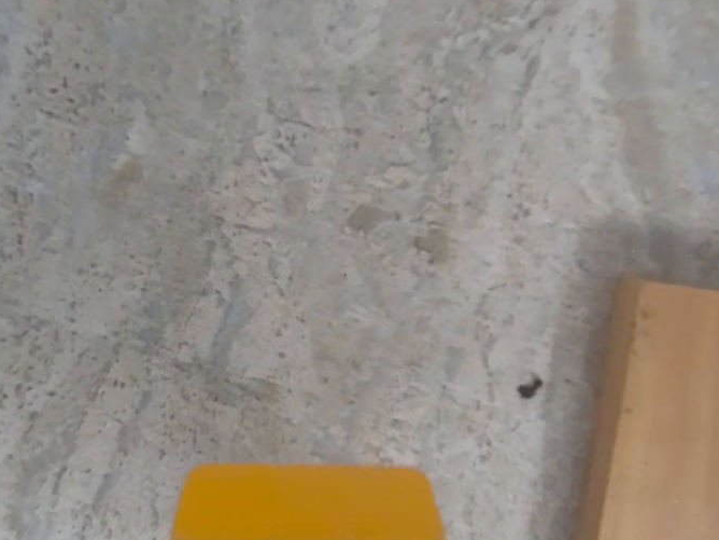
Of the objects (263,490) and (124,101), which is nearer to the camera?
(263,490)

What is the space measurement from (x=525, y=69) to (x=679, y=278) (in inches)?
1.72

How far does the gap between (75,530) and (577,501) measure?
0.098 meters

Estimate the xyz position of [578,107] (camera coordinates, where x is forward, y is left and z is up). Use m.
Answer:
(0.129, -0.037, 0.026)

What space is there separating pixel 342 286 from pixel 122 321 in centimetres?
4.3

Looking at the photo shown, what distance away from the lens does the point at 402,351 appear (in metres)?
0.135

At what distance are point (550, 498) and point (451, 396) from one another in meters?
0.026

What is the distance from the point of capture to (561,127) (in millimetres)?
129

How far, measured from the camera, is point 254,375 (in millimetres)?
137

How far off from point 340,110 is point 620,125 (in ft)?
0.160

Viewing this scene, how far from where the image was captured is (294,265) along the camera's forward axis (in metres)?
0.134

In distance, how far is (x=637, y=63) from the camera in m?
0.128

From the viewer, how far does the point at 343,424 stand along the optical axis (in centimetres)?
13.7

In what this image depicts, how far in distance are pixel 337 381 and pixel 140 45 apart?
6.9 centimetres

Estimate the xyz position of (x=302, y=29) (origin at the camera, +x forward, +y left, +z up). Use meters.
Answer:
(0.129, 0.011, 0.040)

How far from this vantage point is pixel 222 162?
0.132 meters

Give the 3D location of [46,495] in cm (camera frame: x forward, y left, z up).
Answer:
(14.2, 6.4, -4.3)

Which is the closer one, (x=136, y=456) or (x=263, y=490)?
(x=263, y=490)

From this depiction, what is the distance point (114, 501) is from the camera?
0.463ft

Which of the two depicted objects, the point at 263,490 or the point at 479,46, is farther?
the point at 479,46

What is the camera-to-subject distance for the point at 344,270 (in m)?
0.134
